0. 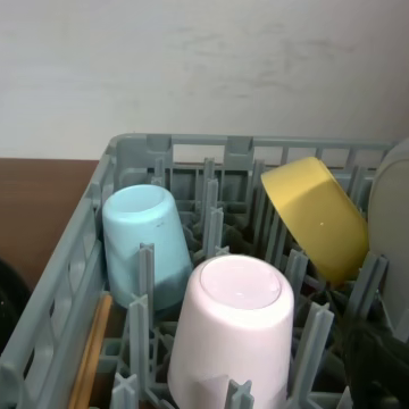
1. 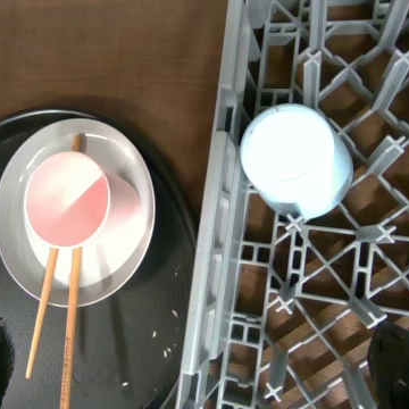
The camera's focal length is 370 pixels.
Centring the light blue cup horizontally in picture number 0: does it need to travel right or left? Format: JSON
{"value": "right"}
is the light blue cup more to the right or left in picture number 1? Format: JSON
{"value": "right"}
